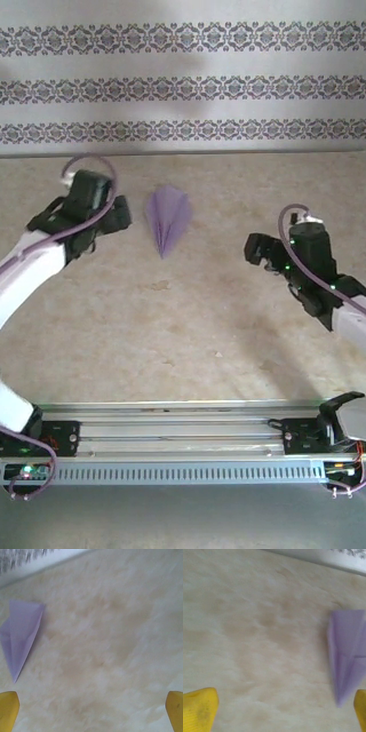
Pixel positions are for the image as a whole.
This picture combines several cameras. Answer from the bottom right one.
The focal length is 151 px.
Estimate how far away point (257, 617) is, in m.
0.33
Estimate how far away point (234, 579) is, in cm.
35.2
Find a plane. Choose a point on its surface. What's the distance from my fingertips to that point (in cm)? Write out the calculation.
Where the fingertips would meet: pixel (286, 696), depth ≈ 9.4 cm
Plane: pixel (352, 660), depth ≈ 31.5 cm
Ahead = object depth - fingertip depth = 31.5 - 9.4 = 22.1 cm
Right of the fingertips ≈ 14.2 cm
Down from the fingertips ≈ 0.4 cm
Total distance = sqrt(ahead^2 + right^2 + down^2) = sqrt(22.1^2 + 14.2^2 + 0.4^2) = 26.3 cm
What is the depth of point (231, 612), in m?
0.32
